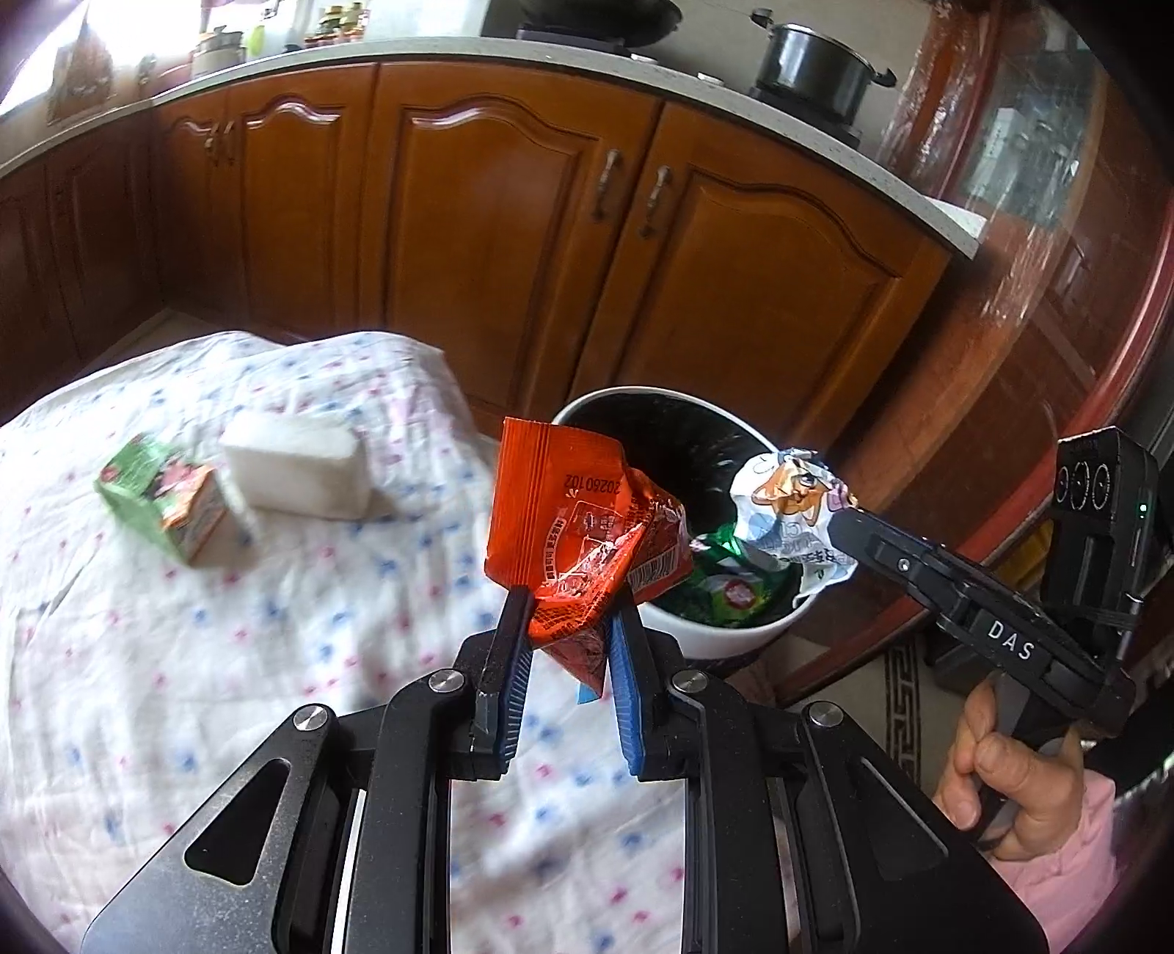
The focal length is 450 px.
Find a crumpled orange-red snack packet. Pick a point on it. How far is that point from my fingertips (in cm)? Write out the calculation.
Where the fingertips would meet: pixel (563, 600), depth ≈ 13.1 cm
Crumpled orange-red snack packet: pixel (579, 528), depth ≈ 12.1 cm
Forward = object depth - fingertip depth = 12.1 - 13.1 = -1.0 cm
Right of the fingertips ≈ 0.4 cm
Down from the fingertips ≈ -2.3 cm
Distance = sqrt(forward^2 + right^2 + down^2) = sqrt((-1.0)^2 + 0.4^2 + (-2.3)^2) = 2.5 cm
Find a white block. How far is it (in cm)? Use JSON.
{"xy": [297, 474], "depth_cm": 18.8}
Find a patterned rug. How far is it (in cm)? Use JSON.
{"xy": [902, 689], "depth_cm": 76.2}
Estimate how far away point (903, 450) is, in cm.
53.7
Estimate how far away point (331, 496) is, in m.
0.201
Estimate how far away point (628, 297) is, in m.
0.611
